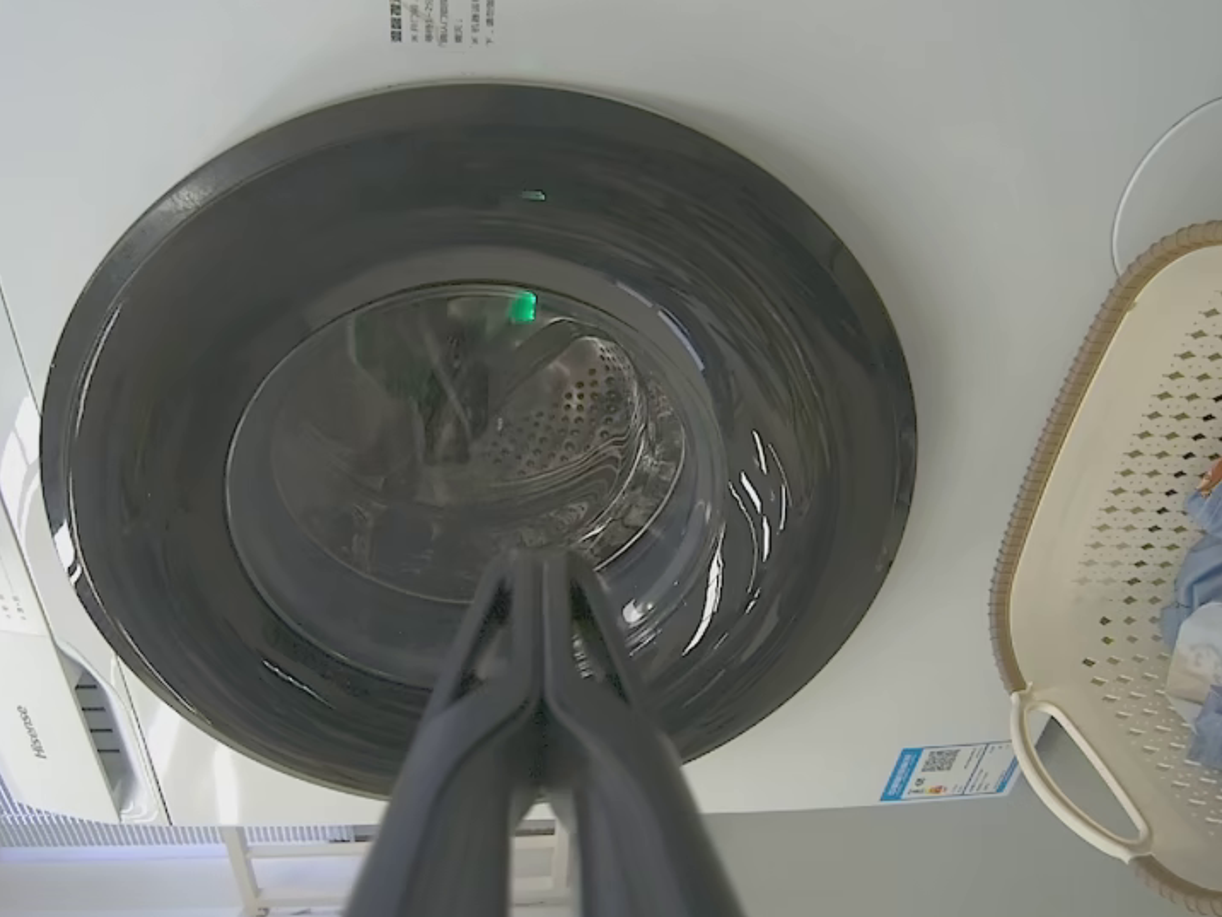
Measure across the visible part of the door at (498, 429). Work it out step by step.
Real span ≈ 44.1 cm
Opposite edges: (42, 484), (909, 381)
Span in pixels = √((909 − 42)² + (484 − 381)²) = 873 px
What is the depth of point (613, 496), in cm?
52.5
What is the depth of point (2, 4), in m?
0.33
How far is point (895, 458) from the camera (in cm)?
43.4
